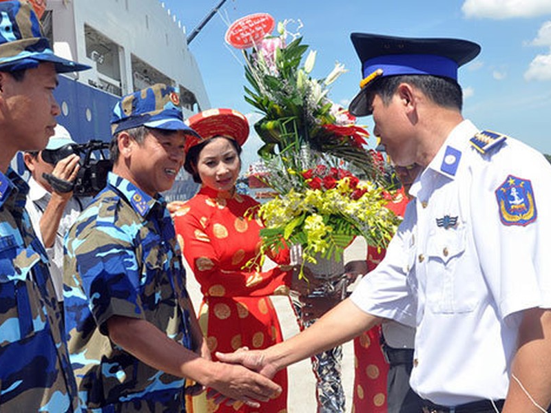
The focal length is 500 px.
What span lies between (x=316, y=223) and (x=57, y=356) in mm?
1275

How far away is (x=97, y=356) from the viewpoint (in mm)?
1727

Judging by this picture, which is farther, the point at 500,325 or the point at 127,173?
the point at 127,173

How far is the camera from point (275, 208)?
94.4 inches

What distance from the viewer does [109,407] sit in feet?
5.59

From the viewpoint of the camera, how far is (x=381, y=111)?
172 centimetres

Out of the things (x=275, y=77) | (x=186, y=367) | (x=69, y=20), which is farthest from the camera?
(x=69, y=20)

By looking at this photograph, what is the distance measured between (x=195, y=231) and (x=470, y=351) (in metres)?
1.54

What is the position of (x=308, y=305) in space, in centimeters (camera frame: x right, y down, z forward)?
(17, 50, 253)

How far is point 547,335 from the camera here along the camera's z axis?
1.24 meters

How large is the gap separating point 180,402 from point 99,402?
340mm

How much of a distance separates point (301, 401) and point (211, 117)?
93.9 inches

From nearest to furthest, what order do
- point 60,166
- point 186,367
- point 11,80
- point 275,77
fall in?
point 11,80, point 186,367, point 275,77, point 60,166

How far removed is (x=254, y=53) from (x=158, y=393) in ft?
5.56

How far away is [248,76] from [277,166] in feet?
1.61

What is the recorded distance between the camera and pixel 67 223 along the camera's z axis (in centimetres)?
313

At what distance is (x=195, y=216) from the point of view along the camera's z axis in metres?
2.65

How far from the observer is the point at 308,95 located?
2423 millimetres

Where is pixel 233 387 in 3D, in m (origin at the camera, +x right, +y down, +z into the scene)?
(-0.17, 0.72, 1.97)

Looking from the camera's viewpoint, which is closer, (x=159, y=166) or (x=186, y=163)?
(x=159, y=166)

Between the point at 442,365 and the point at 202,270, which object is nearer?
the point at 442,365

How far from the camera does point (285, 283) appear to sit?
254 centimetres

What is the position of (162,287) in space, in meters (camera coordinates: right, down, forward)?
(-0.42, 0.30, 1.85)
